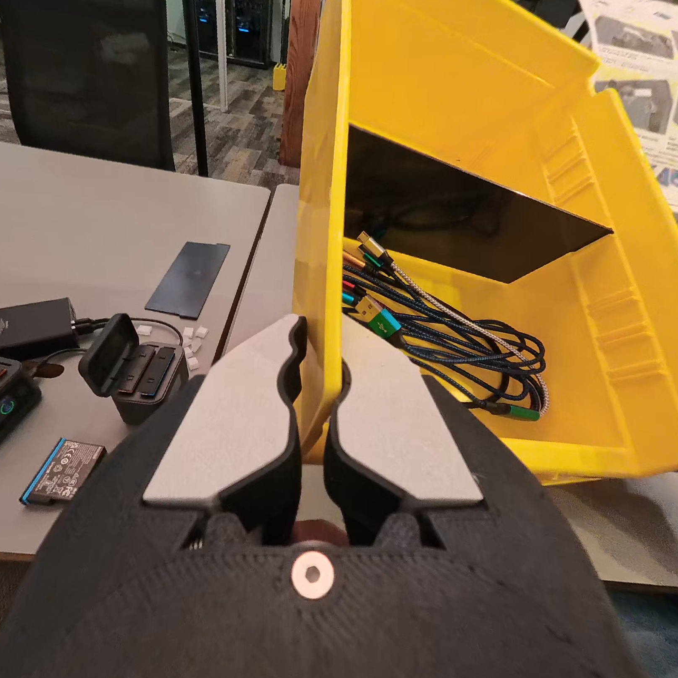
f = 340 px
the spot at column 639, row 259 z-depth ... 22 cm
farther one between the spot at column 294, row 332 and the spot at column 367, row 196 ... the spot at column 367, row 196
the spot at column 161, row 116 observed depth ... 88 cm
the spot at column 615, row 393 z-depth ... 21 cm
